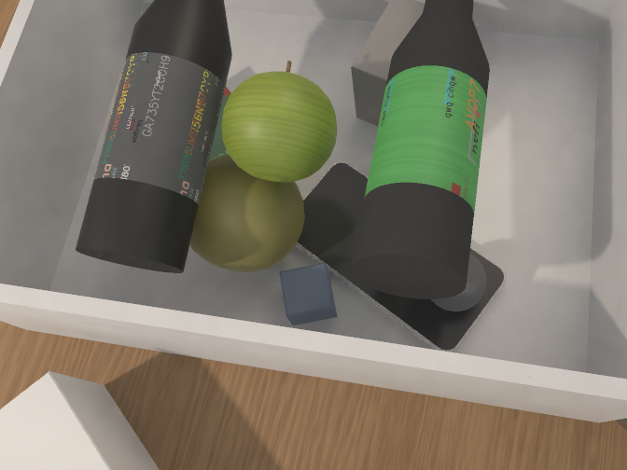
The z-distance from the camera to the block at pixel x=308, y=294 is 41 cm.
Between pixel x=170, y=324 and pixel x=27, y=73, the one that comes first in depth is pixel x=170, y=324.
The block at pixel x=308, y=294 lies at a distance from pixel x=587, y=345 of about 19 cm.
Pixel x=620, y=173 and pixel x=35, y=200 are 39 cm apart.
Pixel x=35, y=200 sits 43 cm from the camera.
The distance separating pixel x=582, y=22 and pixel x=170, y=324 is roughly 38 cm.
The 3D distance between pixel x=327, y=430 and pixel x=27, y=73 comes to 30 cm.
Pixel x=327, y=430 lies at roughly 41 cm from the camera.
